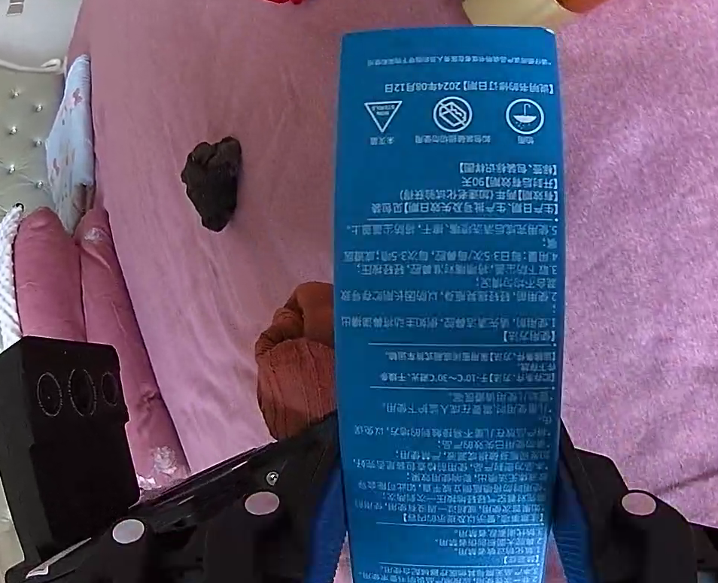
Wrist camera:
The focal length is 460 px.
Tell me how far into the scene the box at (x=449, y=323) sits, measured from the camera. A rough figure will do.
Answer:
0.09 m
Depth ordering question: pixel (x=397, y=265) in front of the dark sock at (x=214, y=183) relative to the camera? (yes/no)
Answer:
yes
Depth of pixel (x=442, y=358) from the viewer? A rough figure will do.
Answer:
0.09 m
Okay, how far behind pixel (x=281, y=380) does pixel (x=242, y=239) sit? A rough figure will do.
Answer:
0.23 m
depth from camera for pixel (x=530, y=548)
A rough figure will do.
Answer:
0.09 m
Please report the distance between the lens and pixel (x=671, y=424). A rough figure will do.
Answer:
0.17 m
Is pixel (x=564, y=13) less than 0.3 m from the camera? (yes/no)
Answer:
yes
